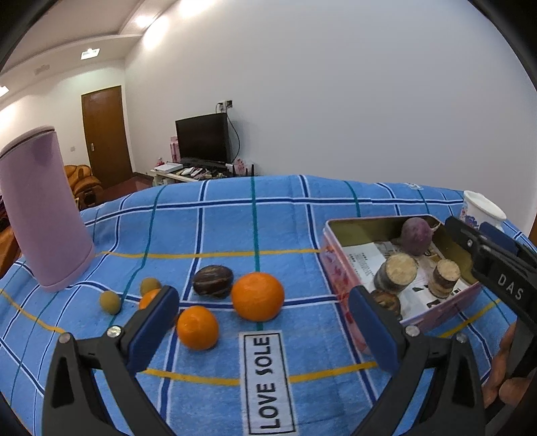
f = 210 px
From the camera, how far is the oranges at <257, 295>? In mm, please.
Approximately 164 millimeters
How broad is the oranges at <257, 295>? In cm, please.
Approximately 4.7 centimeters
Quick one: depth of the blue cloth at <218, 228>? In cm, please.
Approximately 27.7 centimeters
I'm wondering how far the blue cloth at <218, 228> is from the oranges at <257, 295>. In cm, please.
Approximately 13.8 centimeters
